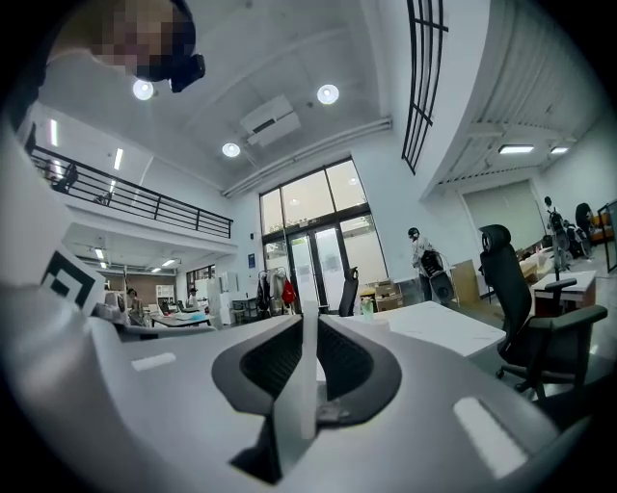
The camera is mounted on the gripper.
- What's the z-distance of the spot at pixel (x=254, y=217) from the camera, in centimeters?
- Roughly 459.4 centimeters from the viewpoint.
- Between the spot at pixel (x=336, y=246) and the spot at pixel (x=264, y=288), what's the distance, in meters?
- 2.269 meters
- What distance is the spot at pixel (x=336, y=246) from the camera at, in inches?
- I'd estimate 148.1 inches.
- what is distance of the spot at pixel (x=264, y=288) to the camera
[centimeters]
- Its depth is about 382.4 centimeters.
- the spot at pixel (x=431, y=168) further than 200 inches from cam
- no
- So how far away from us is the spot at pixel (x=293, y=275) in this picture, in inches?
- Depth: 162.1 inches.
